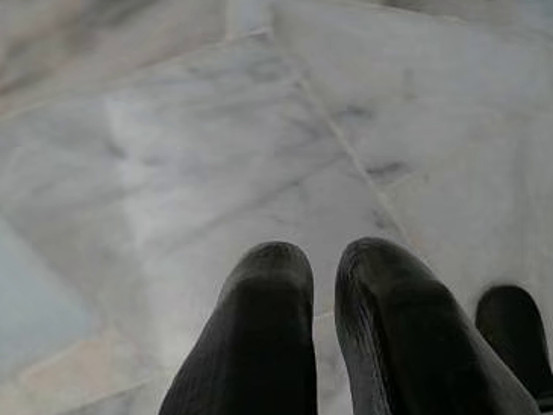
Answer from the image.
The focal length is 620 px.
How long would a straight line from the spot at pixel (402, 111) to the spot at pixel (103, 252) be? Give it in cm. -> roughly 36.8 centimeters
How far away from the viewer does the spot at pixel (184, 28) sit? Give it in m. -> roughly 0.705 meters
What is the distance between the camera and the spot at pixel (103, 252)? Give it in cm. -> roughly 68.3 centimeters
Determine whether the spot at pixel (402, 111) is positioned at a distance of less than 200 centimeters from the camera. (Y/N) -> Y
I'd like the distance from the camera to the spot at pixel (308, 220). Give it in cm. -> roughly 68.0 centimeters
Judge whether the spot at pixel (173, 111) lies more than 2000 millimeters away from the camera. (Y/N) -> N
